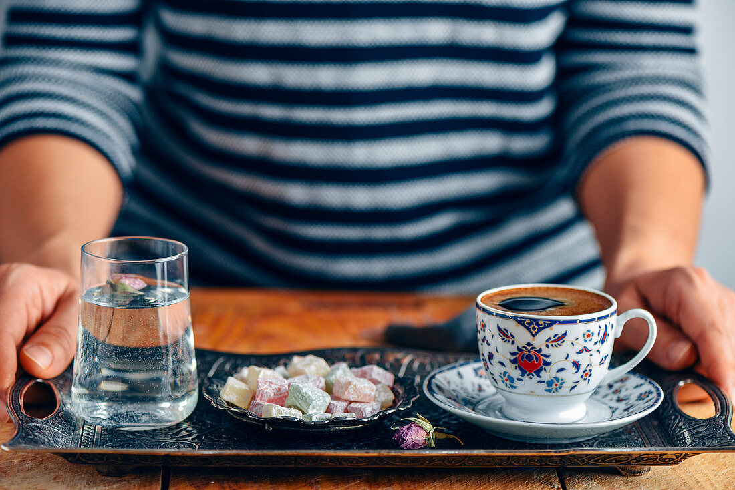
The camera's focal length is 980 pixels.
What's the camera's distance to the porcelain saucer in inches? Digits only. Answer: 20.0
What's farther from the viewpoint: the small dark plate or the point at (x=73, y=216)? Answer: point at (x=73, y=216)
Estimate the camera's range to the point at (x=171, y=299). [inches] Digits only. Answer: 18.9
